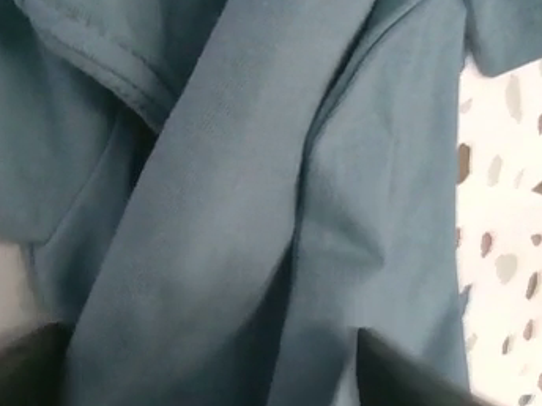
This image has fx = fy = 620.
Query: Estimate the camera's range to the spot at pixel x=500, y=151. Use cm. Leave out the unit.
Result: 26.8
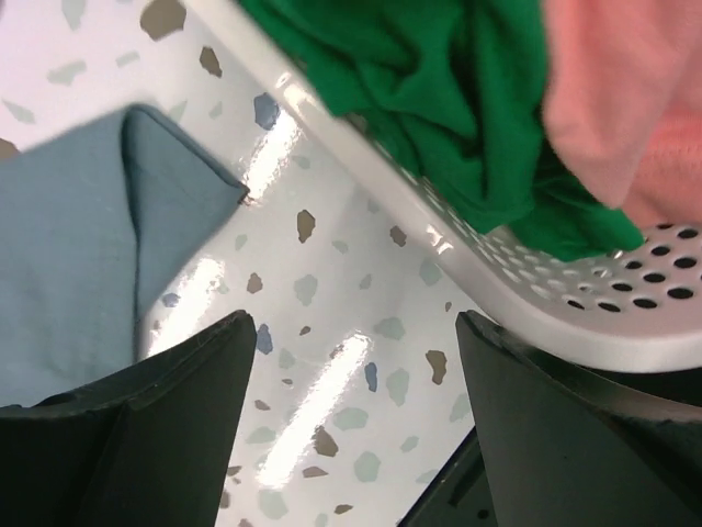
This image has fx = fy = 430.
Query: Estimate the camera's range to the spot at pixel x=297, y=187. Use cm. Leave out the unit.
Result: 19.9
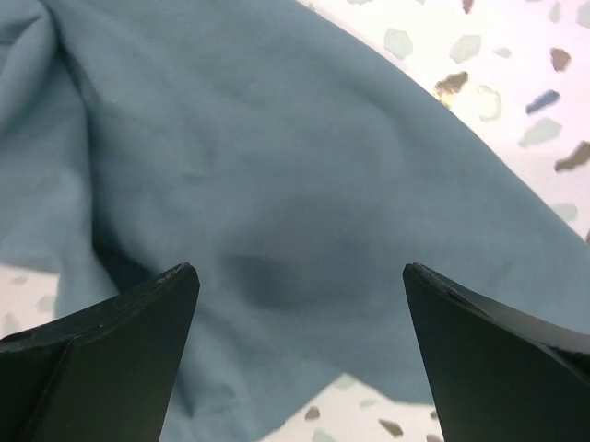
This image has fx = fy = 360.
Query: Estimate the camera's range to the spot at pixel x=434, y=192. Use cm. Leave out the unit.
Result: 18.8
